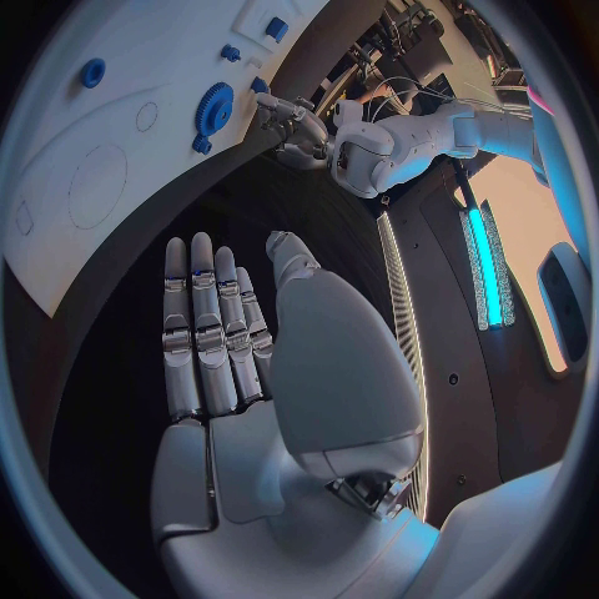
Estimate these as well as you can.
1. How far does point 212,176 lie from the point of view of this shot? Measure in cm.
28.9 cm.
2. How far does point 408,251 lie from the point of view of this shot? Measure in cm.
177.7 cm.
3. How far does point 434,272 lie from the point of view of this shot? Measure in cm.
135.5 cm.
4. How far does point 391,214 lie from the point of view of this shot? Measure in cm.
236.6 cm.
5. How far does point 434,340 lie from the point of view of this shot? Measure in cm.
112.8 cm.
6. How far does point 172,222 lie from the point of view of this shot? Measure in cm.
24.7 cm.
